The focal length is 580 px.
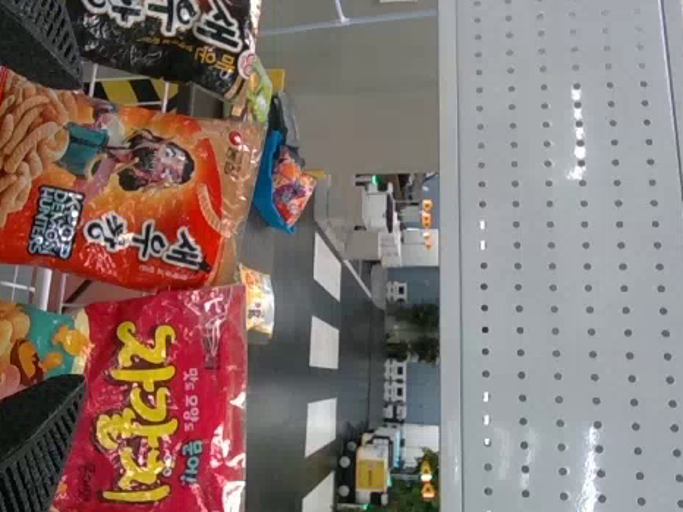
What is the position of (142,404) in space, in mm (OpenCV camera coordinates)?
(-138, 103, 398)

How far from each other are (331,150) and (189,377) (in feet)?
6.190

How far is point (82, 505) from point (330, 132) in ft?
5.958

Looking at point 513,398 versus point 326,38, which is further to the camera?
point 326,38

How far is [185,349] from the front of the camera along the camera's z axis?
425 millimetres

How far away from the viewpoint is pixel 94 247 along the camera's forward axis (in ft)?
1.396

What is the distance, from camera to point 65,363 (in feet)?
1.258

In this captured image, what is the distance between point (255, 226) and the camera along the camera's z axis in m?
1.702

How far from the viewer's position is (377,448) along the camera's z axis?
8.039 m

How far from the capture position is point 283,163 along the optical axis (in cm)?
166.6

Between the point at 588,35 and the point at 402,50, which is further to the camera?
the point at 402,50

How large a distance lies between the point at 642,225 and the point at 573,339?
0.099 metres

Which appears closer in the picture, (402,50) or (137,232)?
(137,232)

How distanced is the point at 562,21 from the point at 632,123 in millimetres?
102

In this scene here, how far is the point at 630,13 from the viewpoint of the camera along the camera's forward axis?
18.20 inches

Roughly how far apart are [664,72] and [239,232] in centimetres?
35.9

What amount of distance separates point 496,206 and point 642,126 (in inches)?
4.95

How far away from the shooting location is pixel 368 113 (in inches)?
76.50

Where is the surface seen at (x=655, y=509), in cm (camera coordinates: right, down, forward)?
(20.8, 16.9, 39.9)

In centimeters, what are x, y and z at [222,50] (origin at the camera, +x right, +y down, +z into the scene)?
(-10.2, -17.6, 48.2)

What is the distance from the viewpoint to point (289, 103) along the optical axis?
1.846 meters
